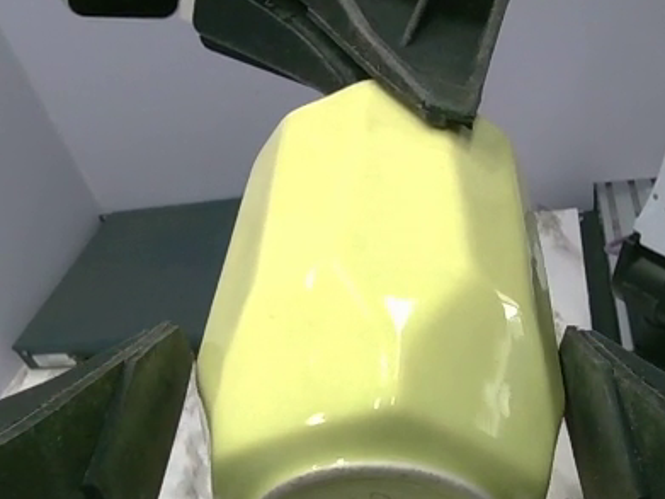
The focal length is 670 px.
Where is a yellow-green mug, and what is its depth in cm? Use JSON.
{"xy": [381, 377], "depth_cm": 10.6}
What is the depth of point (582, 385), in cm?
13.7
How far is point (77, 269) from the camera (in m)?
0.935
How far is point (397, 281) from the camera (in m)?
0.120
